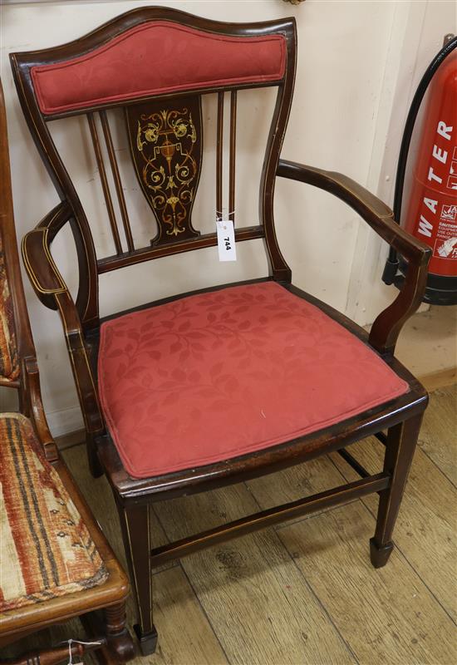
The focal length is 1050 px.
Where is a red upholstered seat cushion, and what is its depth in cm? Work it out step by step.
Position in the image: (231, 376)
Endpoints: (101, 394), (380, 359)
Span in pixels = sqrt((380 - 101)^2 + (394 - 359)^2) = 281 px
True span ≈ 43.8 cm
Depth = focal length * true span / span in pixels = 1050 * 43.8 / 281 = 163.7 cm
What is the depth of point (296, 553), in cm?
190.2
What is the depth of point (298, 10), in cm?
185.3
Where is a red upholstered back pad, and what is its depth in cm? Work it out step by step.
Position in the image: (158, 66)
Endpoints: (33, 83), (285, 48)
Span in pixels = sqrt((285 - 33)^2 + (83 - 48)^2) = 254 px
True span ≈ 40.0 cm
Depth = focal length * true span / span in pixels = 1050 * 40.0 / 254 = 165.4 cm
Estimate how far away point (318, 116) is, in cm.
198.4
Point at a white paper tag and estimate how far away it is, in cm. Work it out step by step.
Position in the image: (226, 240)
Endpoints: (223, 219), (228, 260)
Span in pixels = sqrt((228 - 223)^2 + (260 - 219)^2) = 41 px
True span ≈ 7.0 cm
Depth = focal length * true span / span in pixels = 1050 * 7.0 / 41 = 179.3 cm
